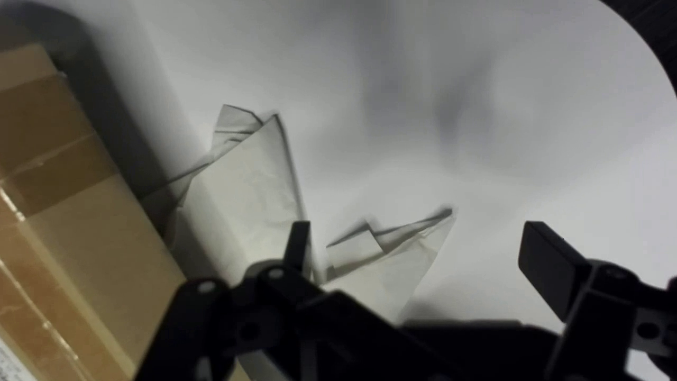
**Question:** Calculate the distance from the spot at pixel <102, 215> to the tan cardboard box @ <73, 222>. (Unit: mm) Tell me briefly.
**Answer:** Around 11 mm.

**Question:** how far is it the spot at pixel <345, 78> to the spot at pixel <28, 365>
(Unit: mm) Tell me briefly.
**Answer:** My estimate is 212 mm.

**Question:** how far the spot at pixel <210, 207> from the spot at pixel <271, 115>
(Unit: mm) Tell me briefly.
**Answer:** About 62 mm apart.

**Question:** Between the spot at pixel <581, 64> and the spot at pixel <484, 84>, how far is it (mm)? Tell me briefly.
**Answer:** I get 48 mm.

**Question:** Tell me the distance between the camera and the tan cardboard box @ <73, 222>. (Unit: mm) Tell me briefly.
**Answer:** The tan cardboard box @ <73, 222> sits about 164 mm away.

**Question:** Estimate the distance from the camera to the spot at pixel <271, 115>. (Unit: mm) Tell me briefly.
**Answer:** 204 mm.

**Question:** Along the viewing direction, how far away is the spot at pixel <28, 365> (mm)? Tell me briefly.
**Answer:** Depth: 191 mm.

**Question:** What depth does the camera see the spot at pixel <102, 215> at (mm)? Tell me briefly.
**Answer:** It's roughly 171 mm from the lens.

